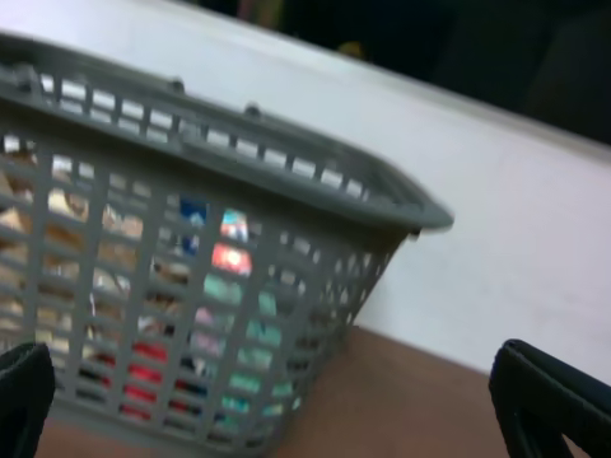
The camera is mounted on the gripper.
Question: Identify whichever of the basket located at (x=266, y=407) and the white wall located at (x=559, y=229) lies farther from the camera.
Answer: The white wall.

Question: Identify whichever of pixel (x=404, y=225) and pixel (x=138, y=363) lies farther from the camera.
Answer: Pixel (x=138, y=363).

Question: Identify whichever of pixel (x=60, y=426) and pixel (x=563, y=228) lies farther from the camera.
Answer: Pixel (x=563, y=228).

Question: Identify whichever of pixel (x=200, y=174) and pixel (x=172, y=71) lies farther from the camera.
Answer: Pixel (x=172, y=71).

Question: Depth to pixel (x=195, y=87), please. Don't use digits.
Answer: Twenty-three inches.

